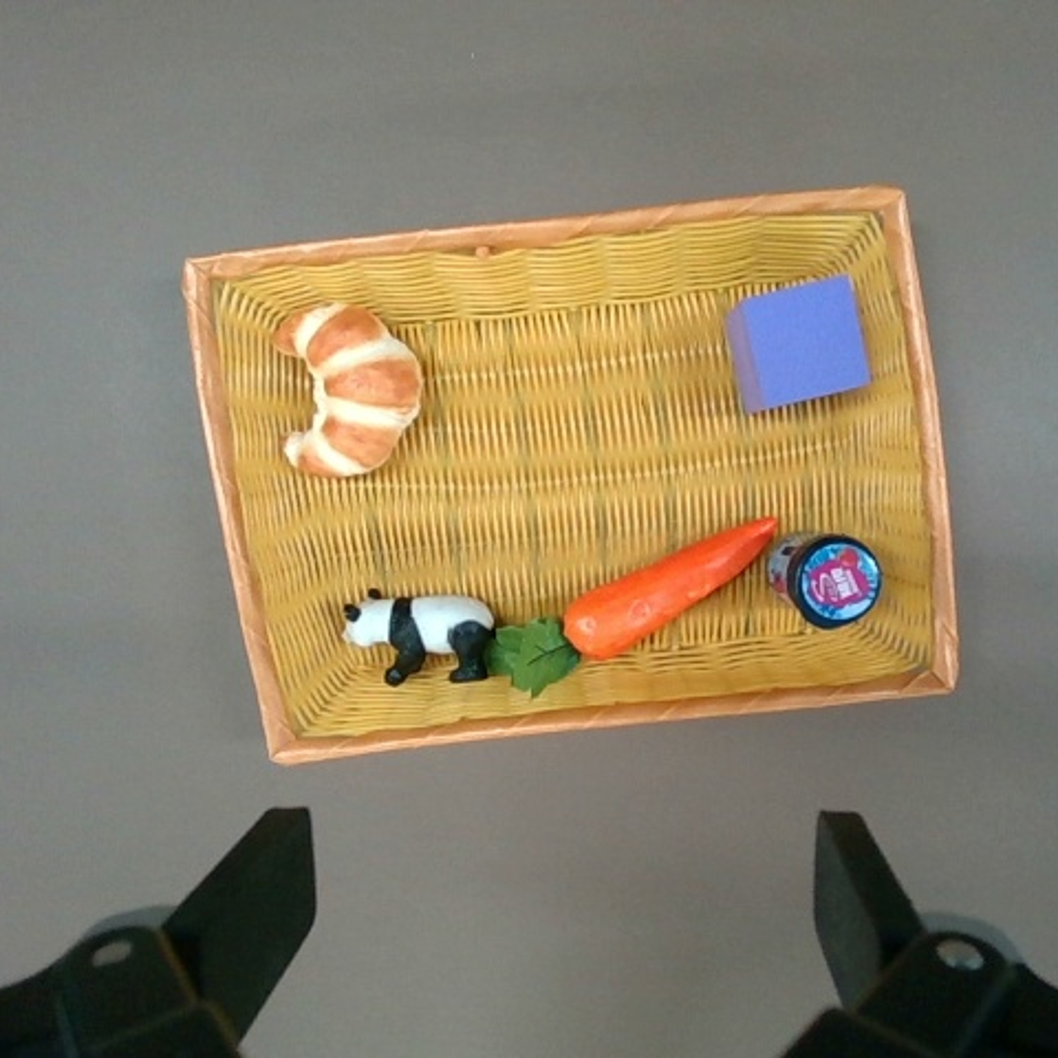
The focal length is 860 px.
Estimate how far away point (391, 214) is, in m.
0.516
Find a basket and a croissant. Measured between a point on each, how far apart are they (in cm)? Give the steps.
Basket: pixel (583, 441), depth ≈ 52.7 cm
Croissant: pixel (369, 384), depth ≈ 48.1 cm
Gap across the image ≈ 12.2 cm
Depth gap = 52.7 − 48.1 = 4.6 cm
Total distance = √(gap across the image² + depth gap²) = √(12.2² + 4.6²) = 13.0 cm
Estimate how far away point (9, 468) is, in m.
0.523
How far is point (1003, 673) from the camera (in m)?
0.550
